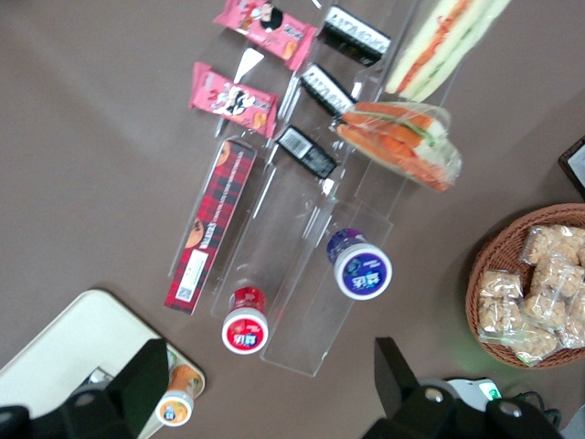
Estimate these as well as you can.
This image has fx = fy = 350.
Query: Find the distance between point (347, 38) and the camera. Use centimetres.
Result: 37.6 centimetres.
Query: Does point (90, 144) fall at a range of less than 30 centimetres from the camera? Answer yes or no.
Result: No.
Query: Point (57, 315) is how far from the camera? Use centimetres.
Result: 58.0 centimetres.
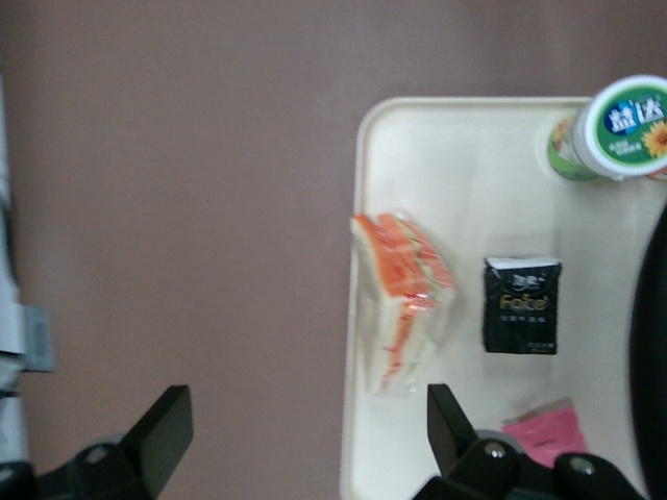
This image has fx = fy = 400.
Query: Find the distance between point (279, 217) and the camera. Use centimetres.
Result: 36.2 centimetres.
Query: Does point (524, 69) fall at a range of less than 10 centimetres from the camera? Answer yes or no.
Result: No.
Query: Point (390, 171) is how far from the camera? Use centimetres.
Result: 33.5 centimetres.
